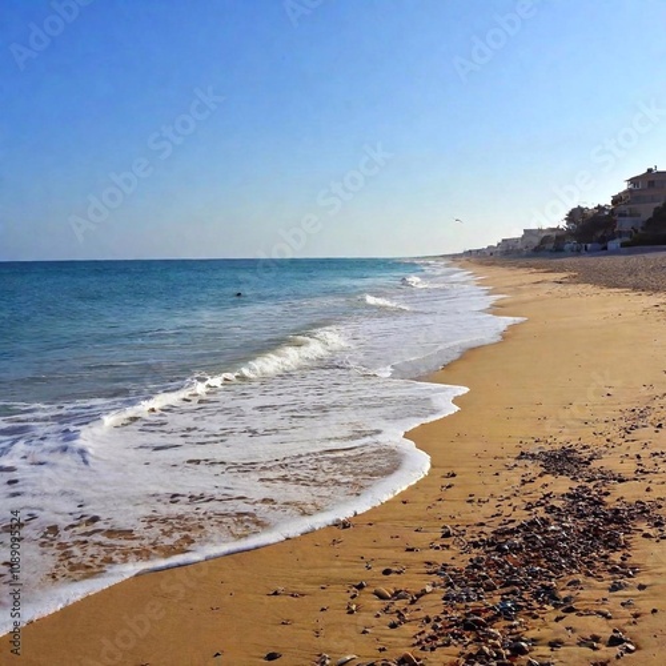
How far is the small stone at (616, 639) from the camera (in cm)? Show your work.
Edge pixels: (606, 641), (627, 641)
Actual size ≈ 11.3 cm
Apparent size = 627 - 606 = 21 px
Focal length ≈ 630 px
Depth = focal length · actual size / apparent size = 630 · 11.3 / 21 = 339.0 cm
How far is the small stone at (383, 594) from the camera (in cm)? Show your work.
Edge pixels: (373, 590), (391, 597)
Actual size ≈ 13.4 cm
Apparent size = √((391 - 373)² + (597 - 590)²) = 19 px
Depth = focal length · actual size / apparent size = 630 · 13.4 / 19 = 444.3 cm
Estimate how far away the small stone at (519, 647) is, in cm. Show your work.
Edge pixels: (509, 648), (529, 648)
Actual size ≈ 11.3 cm
Apparent size = 529 - 509 = 20 px
Depth = focal length · actual size / apparent size = 630 · 11.3 / 20 = 355.9 cm
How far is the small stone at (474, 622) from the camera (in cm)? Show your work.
Edge pixels: (462, 626), (485, 620)
Actual size ≈ 14.1 cm
Apparent size = √((485 - 462)² + (626 - 620)²) = 24 px
Depth = focal length · actual size / apparent size = 630 · 14.1 / 24 = 370.1 cm
